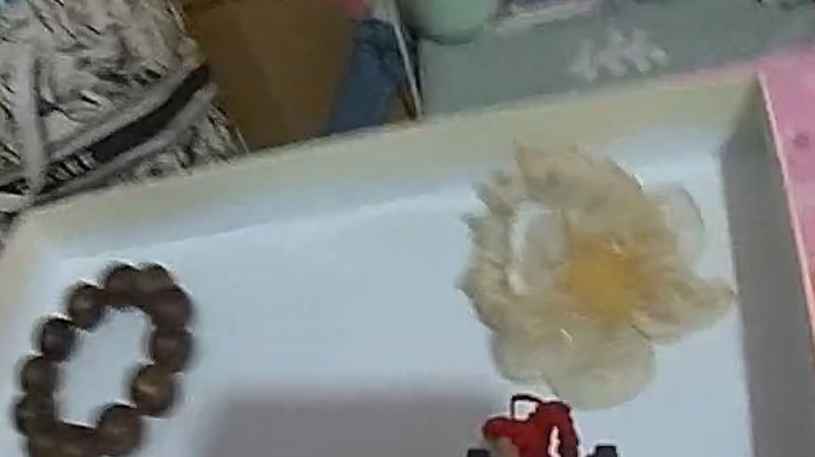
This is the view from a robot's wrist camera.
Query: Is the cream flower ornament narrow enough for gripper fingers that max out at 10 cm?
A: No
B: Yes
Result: B
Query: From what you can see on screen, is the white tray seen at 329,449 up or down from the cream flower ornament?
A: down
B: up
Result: A
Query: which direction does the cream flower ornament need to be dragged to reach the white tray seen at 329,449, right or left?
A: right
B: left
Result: B
